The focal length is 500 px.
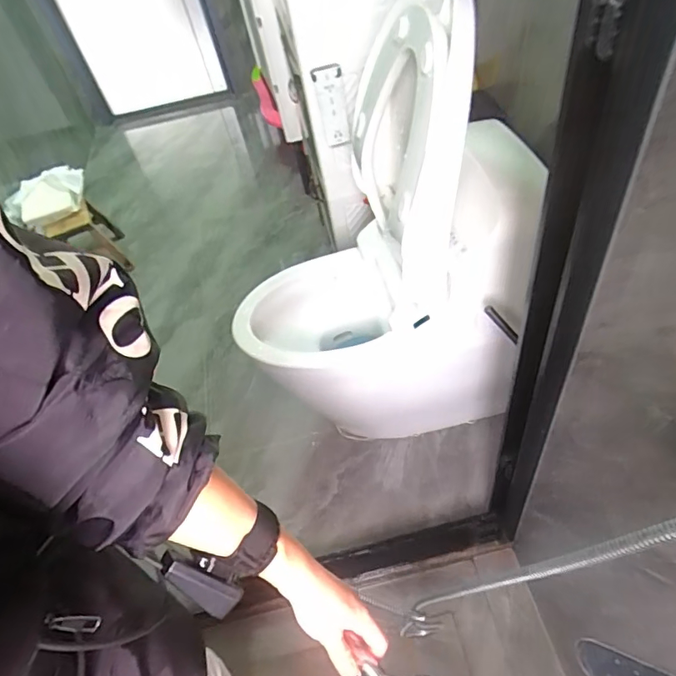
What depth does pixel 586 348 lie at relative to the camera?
54.4cm

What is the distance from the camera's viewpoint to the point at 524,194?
0.804 m

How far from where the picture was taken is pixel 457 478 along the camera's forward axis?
47.72 inches

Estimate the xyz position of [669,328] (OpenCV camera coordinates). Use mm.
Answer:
(282, -7, 408)

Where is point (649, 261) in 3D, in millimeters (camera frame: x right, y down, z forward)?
(269, -65, 419)

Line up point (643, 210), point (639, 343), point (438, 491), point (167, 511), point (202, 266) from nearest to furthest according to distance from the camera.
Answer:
1. point (167, 511)
2. point (643, 210)
3. point (639, 343)
4. point (438, 491)
5. point (202, 266)

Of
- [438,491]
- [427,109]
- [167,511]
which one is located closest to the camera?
[167,511]

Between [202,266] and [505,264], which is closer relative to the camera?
[505,264]

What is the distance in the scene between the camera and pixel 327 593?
17.24 inches

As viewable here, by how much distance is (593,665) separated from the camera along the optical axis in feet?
0.855

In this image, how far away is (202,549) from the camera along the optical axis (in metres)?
0.389

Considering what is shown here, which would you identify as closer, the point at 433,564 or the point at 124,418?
the point at 124,418

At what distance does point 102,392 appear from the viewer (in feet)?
0.849

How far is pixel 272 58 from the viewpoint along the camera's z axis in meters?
1.648

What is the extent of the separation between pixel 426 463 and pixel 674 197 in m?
0.996

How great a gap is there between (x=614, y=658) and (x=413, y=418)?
3.189 feet

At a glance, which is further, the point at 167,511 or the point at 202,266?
the point at 202,266

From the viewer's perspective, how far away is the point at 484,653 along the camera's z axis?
95.3 centimetres

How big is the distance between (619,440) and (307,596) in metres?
0.370

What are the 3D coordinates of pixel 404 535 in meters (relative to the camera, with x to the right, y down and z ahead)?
(0.151, 0.447, 1.085)

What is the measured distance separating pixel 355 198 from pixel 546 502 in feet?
3.095

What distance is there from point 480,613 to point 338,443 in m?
0.532

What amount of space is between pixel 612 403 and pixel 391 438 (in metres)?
0.827
